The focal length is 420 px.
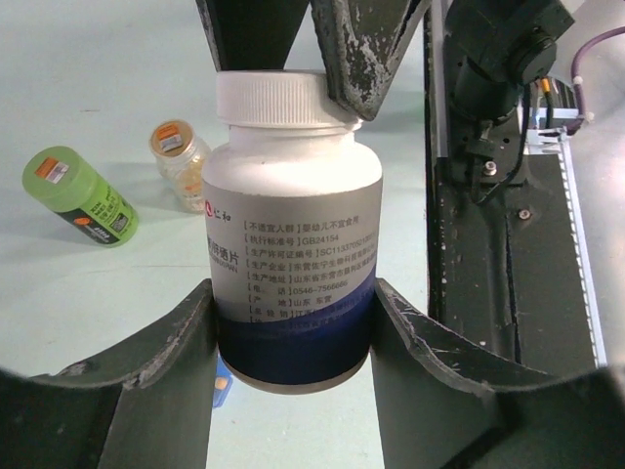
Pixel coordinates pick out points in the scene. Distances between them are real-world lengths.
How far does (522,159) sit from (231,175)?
38.6 cm

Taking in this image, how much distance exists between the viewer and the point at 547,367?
340 mm

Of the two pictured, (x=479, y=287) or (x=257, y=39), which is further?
(x=479, y=287)

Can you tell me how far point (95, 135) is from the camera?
0.48 meters

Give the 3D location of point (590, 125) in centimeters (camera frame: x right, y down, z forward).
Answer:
(28.6, -11.2, 43.4)

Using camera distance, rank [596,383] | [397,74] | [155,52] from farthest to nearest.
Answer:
1. [155,52]
2. [397,74]
3. [596,383]

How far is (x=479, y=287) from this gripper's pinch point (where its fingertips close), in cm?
27.1

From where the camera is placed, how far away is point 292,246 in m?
0.10

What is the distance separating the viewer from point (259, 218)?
0.10 m

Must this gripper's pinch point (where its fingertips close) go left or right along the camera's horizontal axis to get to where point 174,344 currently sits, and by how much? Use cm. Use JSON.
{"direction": "left", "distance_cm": 2.5}

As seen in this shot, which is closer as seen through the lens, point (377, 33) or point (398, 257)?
point (377, 33)

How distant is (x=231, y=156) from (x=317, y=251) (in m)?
0.03

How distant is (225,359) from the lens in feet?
0.42

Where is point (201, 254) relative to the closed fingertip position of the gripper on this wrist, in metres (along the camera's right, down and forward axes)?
(-0.104, 0.000, 0.259)

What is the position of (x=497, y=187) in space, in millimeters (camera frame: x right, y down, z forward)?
(169, -43, 386)

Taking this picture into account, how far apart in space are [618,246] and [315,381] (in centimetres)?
38.3

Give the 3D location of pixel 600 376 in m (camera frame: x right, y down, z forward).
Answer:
(0.029, 0.014, 0.042)

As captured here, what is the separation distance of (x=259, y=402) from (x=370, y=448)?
0.319ft

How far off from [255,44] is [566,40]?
504 millimetres

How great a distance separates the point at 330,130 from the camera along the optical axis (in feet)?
0.33

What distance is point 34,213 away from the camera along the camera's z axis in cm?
44.2

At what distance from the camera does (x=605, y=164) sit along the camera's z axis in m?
0.41

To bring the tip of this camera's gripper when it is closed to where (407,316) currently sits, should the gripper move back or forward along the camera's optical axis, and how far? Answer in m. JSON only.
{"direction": "back", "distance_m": 0.042}

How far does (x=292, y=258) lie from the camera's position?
0.337 feet

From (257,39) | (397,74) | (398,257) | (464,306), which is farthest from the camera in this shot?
(397,74)

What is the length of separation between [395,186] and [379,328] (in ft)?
1.04

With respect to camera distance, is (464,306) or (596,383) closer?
(596,383)
